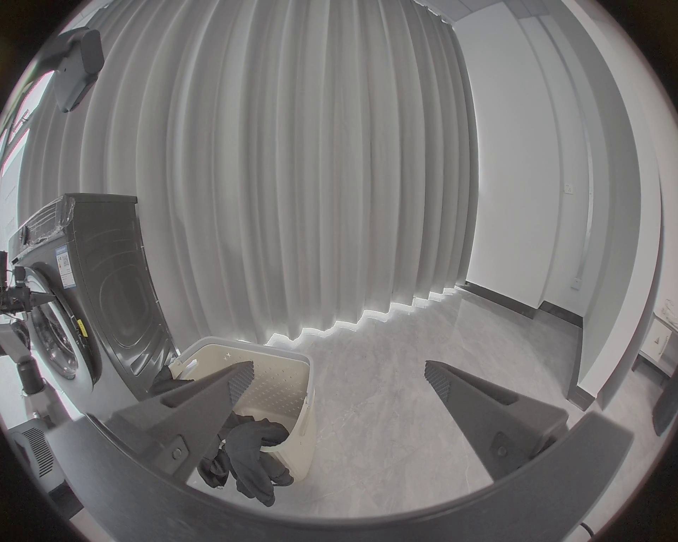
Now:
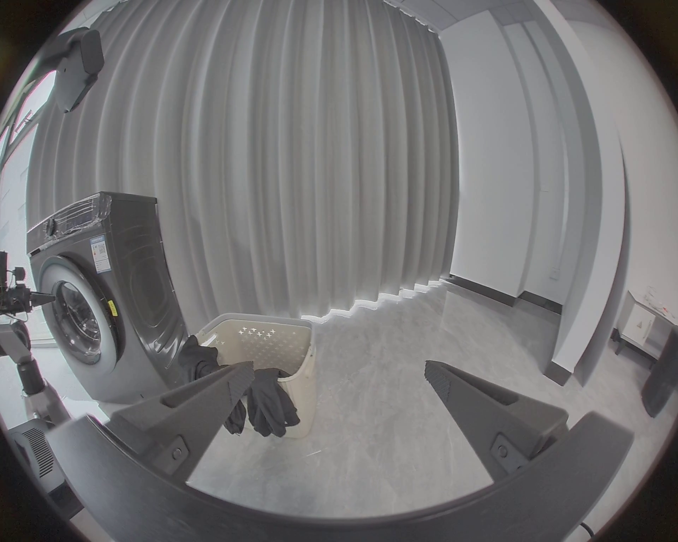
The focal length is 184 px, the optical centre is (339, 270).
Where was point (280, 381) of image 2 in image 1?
[264, 452]
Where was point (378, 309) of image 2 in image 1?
[389, 321]
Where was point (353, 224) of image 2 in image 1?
[363, 225]
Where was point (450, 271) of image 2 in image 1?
[466, 278]
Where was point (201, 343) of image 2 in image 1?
[177, 374]
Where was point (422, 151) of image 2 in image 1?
[441, 145]
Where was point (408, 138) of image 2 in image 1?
[425, 130]
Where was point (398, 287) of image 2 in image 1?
[412, 295]
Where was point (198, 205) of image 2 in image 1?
[182, 202]
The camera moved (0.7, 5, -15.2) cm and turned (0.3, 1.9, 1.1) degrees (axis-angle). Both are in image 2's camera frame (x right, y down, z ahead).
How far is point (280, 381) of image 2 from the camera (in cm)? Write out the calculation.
Match in image 1: (264, 452)
Lens distortion: too large to triangulate
Depth by eye ≈ 34.8 cm
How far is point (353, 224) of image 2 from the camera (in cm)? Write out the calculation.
Match in image 1: (363, 225)
Lens distortion: small
With the camera's turn undone = (363, 225) rotated by (-0.3, -1.9, -1.1) degrees = (356, 226)
Disparity in x = 356 - 353 = 3 px, too small to triangulate
Depth by eye ≈ 108.9 cm
